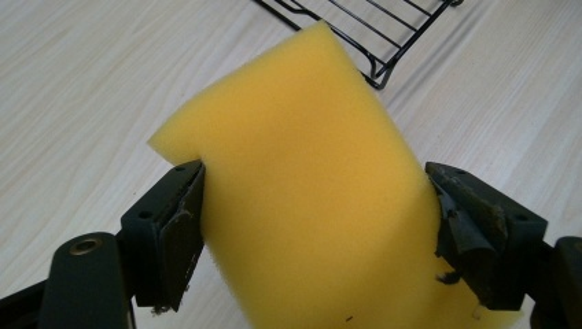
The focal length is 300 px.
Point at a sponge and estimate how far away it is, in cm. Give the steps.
Position in the image: (320, 209)
Edges: (225, 280), (420, 168)
Size in pixels = √((420 - 225)² + (280 - 168)²) = 225 px
Actual size ≈ 7.2 cm
Distance = focal length × actual size / size in pixels = 300 × 7.2 / 225 = 9.6 cm
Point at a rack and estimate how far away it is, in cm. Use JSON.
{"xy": [402, 17], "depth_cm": 25.5}
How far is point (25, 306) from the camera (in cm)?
5.8
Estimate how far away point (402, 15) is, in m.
0.256
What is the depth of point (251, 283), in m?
0.089
